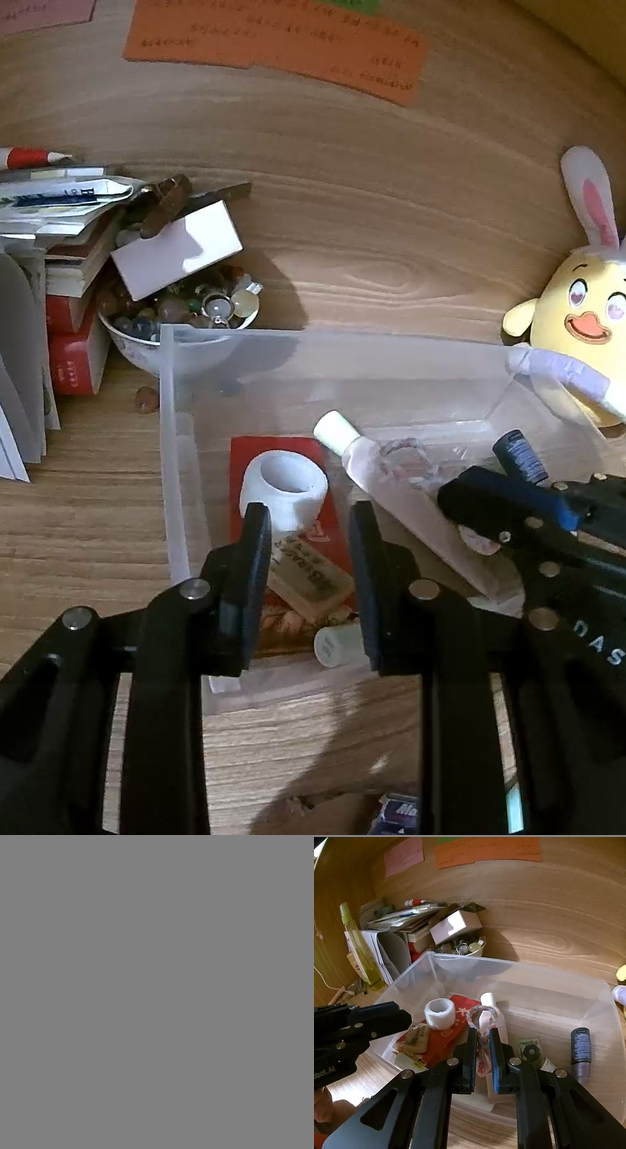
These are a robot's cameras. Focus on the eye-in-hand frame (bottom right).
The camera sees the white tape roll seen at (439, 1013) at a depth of 172 mm.
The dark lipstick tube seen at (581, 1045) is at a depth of 123 mm.
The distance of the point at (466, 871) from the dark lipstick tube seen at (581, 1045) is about 335 mm.
